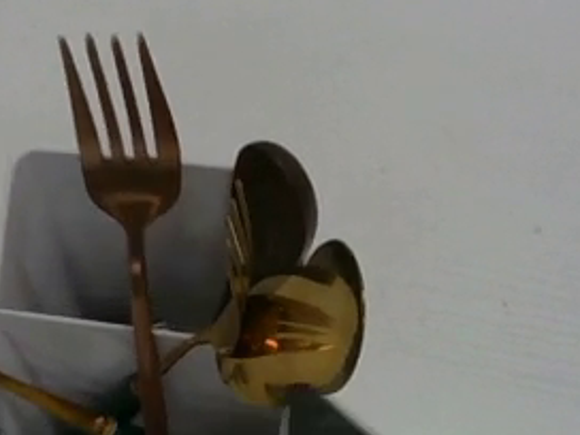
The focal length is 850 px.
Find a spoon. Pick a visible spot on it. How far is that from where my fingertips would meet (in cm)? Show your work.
Where the fingertips would meet: at (140, 405), depth: about 14.9 cm
Spoon: at (301, 323), depth: about 21.7 cm
Ahead = object depth - fingertip depth = 21.7 - 14.9 = 6.8 cm
Right of the fingertips: about 3.9 cm
Down from the fingertips: about -1.2 cm
Straight-line distance = sqrt(ahead^2 + right^2 + down^2) = sqrt(6.8^2 + 3.9^2 + (-1.2)^2) = 7.9 cm
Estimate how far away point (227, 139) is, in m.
0.42
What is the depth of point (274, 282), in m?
0.23
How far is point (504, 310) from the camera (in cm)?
36.5
